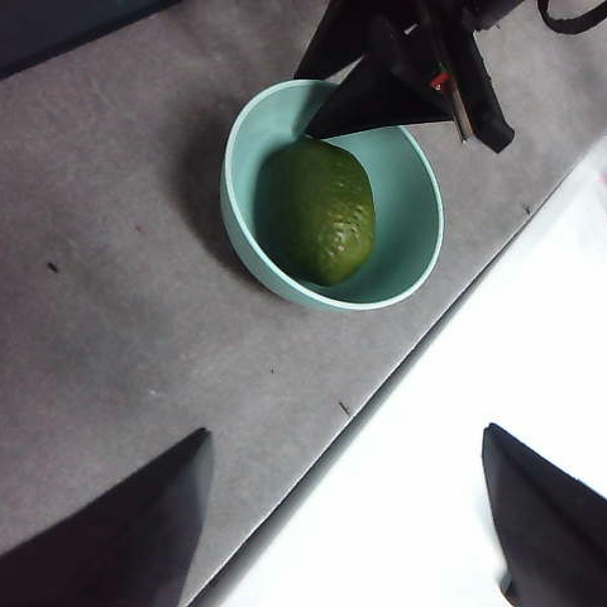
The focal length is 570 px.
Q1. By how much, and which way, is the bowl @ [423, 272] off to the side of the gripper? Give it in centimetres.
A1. Right: 3.5 centimetres.

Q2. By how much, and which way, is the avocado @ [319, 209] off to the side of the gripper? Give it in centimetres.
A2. Left: 1.6 centimetres.

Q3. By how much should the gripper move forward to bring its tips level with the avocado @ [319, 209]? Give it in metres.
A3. 0.172 metres.

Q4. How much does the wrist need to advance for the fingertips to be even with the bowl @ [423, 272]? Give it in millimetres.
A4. 165 millimetres.

